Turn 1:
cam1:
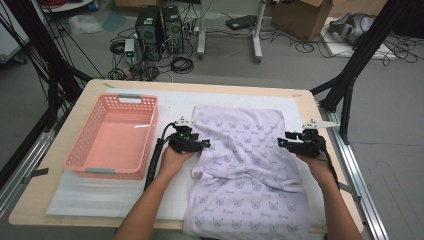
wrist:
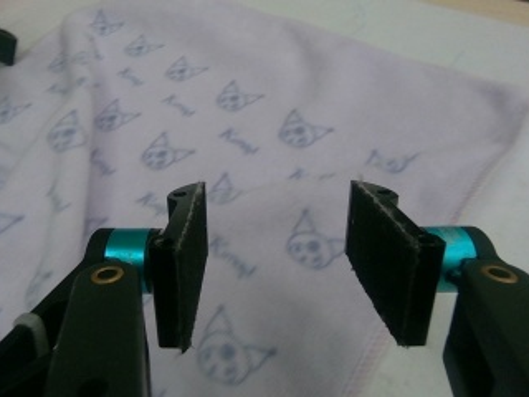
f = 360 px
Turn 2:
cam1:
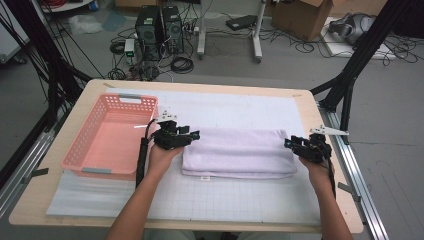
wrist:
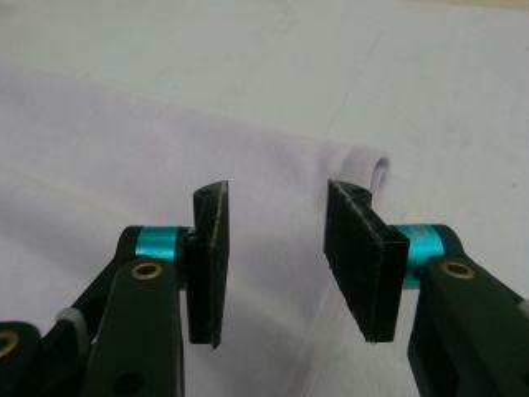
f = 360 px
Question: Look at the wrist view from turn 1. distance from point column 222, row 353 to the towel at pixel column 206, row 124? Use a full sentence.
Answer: The straight-line distance between point column 222, row 353 and the towel at pixel column 206, row 124 is 13.3 cm.

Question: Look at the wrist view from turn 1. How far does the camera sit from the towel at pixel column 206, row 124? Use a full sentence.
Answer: Looking through the camera, the towel at pixel column 206, row 124 is about 21.8 cm away.

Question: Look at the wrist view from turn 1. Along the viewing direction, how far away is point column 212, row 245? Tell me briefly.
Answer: The depth of point column 212, row 245 is 16.9 cm.

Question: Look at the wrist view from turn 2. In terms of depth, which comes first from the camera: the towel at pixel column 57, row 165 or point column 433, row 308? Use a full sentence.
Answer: Of the two, the towel at pixel column 57, row 165 and point column 433, row 308, the one nearest the camera is point column 433, row 308.

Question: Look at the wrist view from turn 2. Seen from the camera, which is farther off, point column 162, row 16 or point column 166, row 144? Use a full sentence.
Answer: Between point column 162, row 16 and point column 166, row 144, the object deeper in the scene is point column 162, row 16.

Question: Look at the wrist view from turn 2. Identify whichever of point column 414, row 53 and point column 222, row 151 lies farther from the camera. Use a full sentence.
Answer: Comparing point column 222, row 151 and point column 414, row 53, the more distant object is point column 414, row 53.

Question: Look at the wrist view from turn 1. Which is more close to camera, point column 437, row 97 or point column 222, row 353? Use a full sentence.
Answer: The nearer to the camera, of point column 437, row 97 and point column 222, row 353, is point column 222, row 353.

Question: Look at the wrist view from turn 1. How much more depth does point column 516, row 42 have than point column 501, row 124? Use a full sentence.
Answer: Subtracting the depth of point column 501, row 124 from that of point column 516, row 42 gives 4.3 cm.

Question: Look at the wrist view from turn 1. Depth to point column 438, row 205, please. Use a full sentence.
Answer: Measured from the camera, point column 438, row 205 is 17.5 cm away.

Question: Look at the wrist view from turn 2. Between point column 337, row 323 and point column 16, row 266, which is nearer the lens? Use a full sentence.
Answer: From the camera's viewpoint, the closer of point column 16, row 266 and point column 337, row 323 is point column 337, row 323.

